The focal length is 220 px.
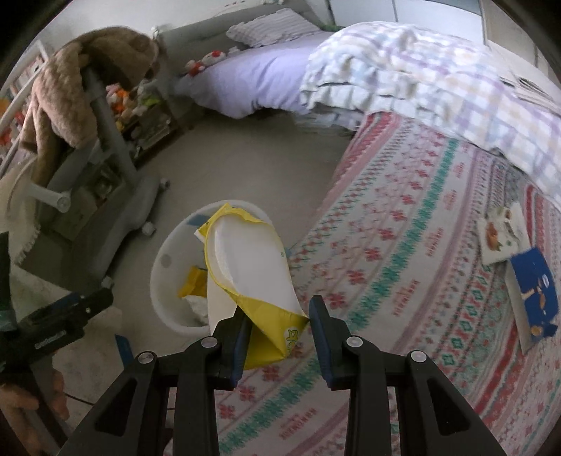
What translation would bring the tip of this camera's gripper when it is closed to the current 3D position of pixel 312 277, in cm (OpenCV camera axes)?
(2.7, -0.8, 6.6)

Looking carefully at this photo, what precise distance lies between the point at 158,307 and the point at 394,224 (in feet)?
0.938

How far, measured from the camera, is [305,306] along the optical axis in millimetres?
181

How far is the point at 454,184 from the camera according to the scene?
202 mm

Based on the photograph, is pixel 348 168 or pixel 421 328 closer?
pixel 421 328

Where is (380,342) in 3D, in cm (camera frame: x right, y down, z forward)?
(8.0, 7.8, 15.0)

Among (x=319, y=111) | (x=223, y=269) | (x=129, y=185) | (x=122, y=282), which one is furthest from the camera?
(x=129, y=185)

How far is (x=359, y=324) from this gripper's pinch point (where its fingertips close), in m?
0.077

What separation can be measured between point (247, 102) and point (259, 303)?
34.57 inches

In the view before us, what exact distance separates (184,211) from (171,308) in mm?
636

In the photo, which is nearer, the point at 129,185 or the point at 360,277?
the point at 360,277

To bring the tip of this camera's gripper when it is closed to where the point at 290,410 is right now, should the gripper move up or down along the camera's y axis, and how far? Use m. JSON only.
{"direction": "down", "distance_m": 0.095}

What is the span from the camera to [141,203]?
76.9 centimetres

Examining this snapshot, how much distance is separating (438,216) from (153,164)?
150.4 cm

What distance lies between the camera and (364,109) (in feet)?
1.048

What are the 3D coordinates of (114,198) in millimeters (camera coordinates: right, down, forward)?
(-917, -266, 899)

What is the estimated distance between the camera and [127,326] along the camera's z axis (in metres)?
0.587

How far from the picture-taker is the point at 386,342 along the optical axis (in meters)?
0.148

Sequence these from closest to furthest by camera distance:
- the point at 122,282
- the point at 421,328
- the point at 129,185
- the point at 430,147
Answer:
the point at 421,328
the point at 430,147
the point at 122,282
the point at 129,185

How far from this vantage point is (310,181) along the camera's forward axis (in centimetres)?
70.1

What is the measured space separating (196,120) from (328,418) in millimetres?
1806

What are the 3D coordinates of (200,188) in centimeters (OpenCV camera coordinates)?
(-34.5, -24.3, 84.3)

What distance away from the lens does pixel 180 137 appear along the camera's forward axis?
50.34 inches

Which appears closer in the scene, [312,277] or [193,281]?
[312,277]

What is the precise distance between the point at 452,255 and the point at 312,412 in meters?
0.192

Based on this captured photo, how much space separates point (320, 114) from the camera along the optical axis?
1.474 ft

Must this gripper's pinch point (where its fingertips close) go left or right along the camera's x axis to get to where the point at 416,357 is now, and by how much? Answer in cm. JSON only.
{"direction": "right", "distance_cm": 4.9}
